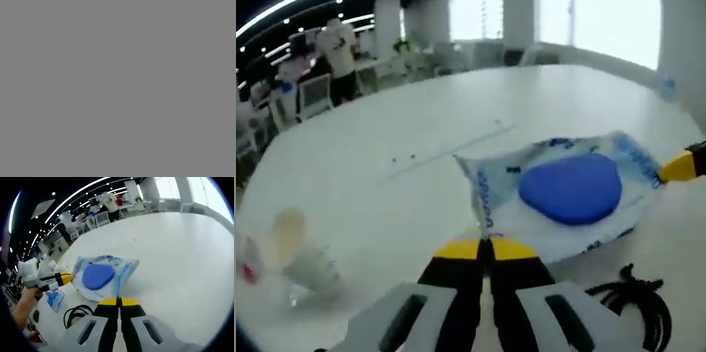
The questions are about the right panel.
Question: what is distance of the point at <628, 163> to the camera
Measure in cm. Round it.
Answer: 16 centimetres

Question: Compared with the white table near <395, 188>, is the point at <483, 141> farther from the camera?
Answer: yes

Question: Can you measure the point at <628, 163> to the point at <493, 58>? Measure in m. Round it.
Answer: 2.38 metres

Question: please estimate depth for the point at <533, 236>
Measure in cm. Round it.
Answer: 13 centimetres

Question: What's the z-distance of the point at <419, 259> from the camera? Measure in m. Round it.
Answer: 0.18 metres

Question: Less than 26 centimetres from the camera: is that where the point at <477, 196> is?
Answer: yes

